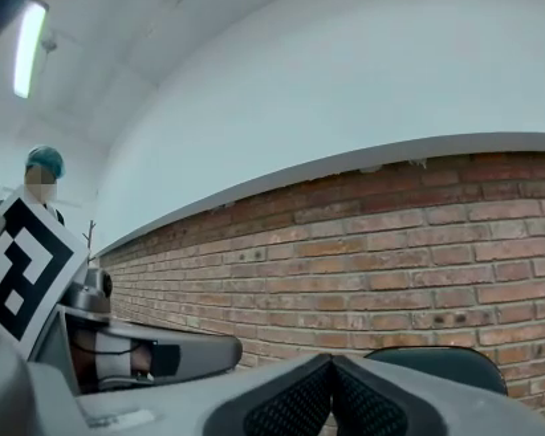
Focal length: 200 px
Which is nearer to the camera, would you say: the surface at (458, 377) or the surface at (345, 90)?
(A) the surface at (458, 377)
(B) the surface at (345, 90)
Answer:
A
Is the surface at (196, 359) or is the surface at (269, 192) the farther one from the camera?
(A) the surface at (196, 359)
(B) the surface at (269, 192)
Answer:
B
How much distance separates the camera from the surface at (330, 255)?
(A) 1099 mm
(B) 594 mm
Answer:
B
